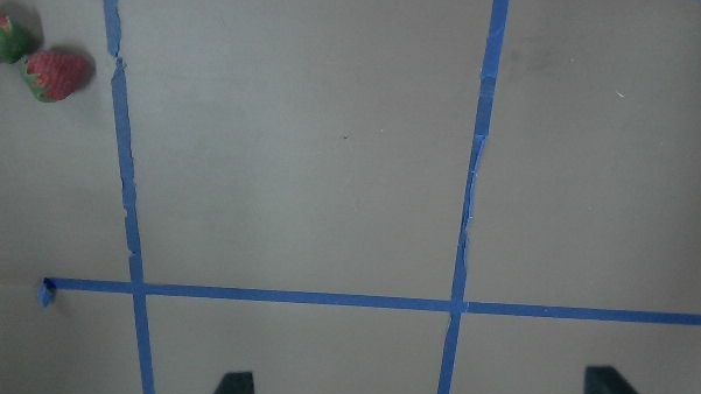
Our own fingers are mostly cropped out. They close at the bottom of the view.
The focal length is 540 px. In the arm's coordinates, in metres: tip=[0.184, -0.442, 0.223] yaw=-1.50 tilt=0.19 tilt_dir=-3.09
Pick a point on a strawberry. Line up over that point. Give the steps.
Strawberry: pixel (53, 75)
Going straight down, the gripper lands at: (395, 173)
Gap right in the image ≈ -0.211 m
Gap up in the image ≈ 0.076 m
Image right, in the arm's axes = (cos(yaw), sin(yaw)) = (cos(-1.50), sin(-1.50)) = (0.071, -0.997)
Image up, in the arm's axes = (-sin(yaw), cos(yaw)) = (0.997, 0.071)
Move = gap right × image right + gap up × image up = -0.211 × (0.071, -0.997) + 0.076 × (0.997, 0.071) = (0.061, 0.216) m
Target = tip + move = (0.184, -0.442) + (0.061, 0.216) = (0.245, -0.226) m
Distance to move = √(0.061² + 0.216²) = 0.224 m
Lined up already (within 0.02 m)? 0.224 ≥ 0.02, so no
